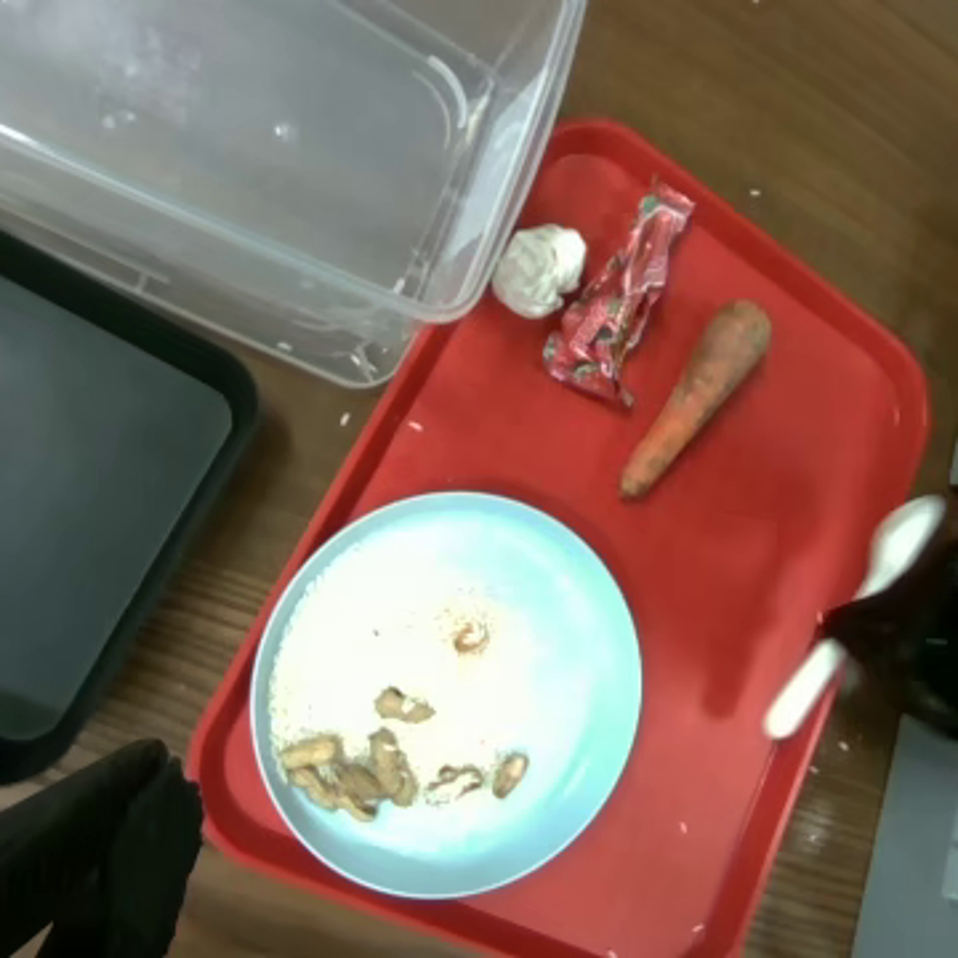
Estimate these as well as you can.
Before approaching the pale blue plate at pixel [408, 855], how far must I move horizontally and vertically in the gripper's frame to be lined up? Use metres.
It's 0.092 metres to the left and 0.254 metres down in the gripper's frame.
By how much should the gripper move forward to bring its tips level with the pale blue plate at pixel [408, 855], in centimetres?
20.6 centimetres along the approach axis.
